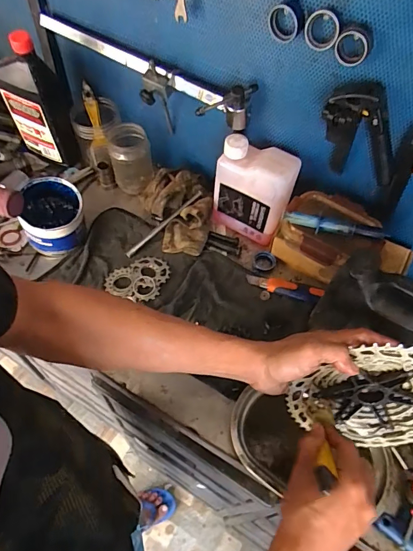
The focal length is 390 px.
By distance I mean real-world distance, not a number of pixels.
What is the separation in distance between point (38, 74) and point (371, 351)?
614 mm

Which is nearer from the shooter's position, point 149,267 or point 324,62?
point 324,62

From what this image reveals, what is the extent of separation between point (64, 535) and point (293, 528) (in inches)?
7.87

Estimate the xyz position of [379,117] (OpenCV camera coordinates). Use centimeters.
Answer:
(21.3, -19.4, 47.3)

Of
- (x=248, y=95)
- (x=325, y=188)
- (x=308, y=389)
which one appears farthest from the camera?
(x=325, y=188)

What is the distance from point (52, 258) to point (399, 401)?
23.05 inches

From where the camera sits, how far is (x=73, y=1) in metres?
0.627

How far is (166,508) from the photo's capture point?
1160 millimetres

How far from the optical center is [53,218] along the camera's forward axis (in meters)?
0.681

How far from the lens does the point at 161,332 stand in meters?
0.412

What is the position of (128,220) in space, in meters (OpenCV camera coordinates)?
(-0.146, -0.102, 0.729)

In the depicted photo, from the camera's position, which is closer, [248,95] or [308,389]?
[308,389]

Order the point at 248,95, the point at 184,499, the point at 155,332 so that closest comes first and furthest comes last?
the point at 155,332, the point at 248,95, the point at 184,499

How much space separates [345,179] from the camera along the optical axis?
1.945ft

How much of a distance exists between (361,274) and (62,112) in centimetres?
55.8

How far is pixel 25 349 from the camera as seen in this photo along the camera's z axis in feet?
1.253

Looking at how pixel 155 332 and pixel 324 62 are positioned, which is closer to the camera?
pixel 155 332

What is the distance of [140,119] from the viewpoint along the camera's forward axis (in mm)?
737

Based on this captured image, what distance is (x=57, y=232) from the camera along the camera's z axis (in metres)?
0.619

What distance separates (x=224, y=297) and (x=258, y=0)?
418 mm

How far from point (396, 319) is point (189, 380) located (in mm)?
301

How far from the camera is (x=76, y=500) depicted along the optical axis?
31.3 centimetres

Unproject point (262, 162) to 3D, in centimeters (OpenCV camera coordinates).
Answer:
(8.6, -17.3, 59.6)
